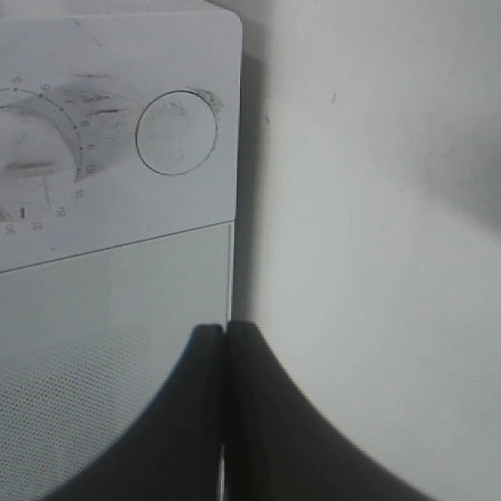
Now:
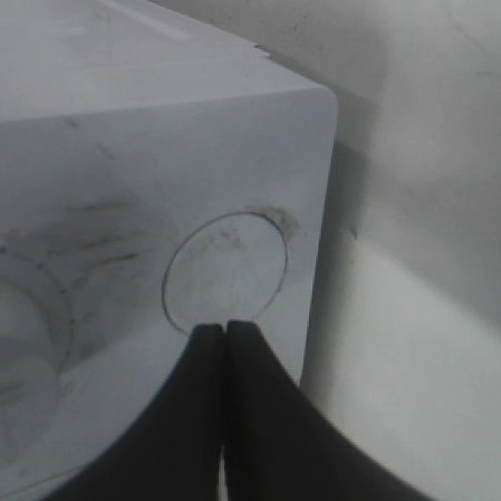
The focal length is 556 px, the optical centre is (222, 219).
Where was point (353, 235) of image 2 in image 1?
[266, 122]
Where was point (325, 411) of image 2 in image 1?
[258, 254]
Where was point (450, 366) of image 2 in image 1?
[315, 188]
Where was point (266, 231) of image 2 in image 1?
[200, 105]
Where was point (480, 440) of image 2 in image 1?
[330, 229]
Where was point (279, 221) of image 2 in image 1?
[209, 100]
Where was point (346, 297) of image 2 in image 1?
[265, 166]
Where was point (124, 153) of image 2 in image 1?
[108, 43]
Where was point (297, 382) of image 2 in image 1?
[233, 223]
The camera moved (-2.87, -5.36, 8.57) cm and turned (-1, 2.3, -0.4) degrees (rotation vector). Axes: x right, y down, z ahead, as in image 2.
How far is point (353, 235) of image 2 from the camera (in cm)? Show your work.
Same point in image 1: (266, 122)
Lens distortion: small
With the camera's turn undone = (266, 122) rotated by (1, -2.3, 0.4) degrees = (244, 112)
Disparity in y = 112 - 235 = -123 px
Pixels from centre = 112 - 219 = -107 px
Depth = (focal length * move down - pixels from centre * move ahead) / disparity = (556 * (-5.36) - (-107) * 8.57) / (-123) = (-2980.16 - (-916.99)) / (-123) = -2063.17 / (-123) = 16.8 cm
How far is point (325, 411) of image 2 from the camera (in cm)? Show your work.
Same point in image 1: (258, 254)
Lens distortion: small
With the camera's turn undone = (258, 254) rotated by (1, -2.3, 0.4) degrees = (235, 244)
Disparity in y = 244 - 411 = -167 px
Pixels from centre = 244 - 219 = 25 px
Depth = (focal length * move down - pixels from centre * move ahead) / disparity = (556 * (-5.36) - 25 * 8.57) / (-167) = (-2980.16 - 214.25) / (-167) = -3194.41 / (-167) = 19.1 cm
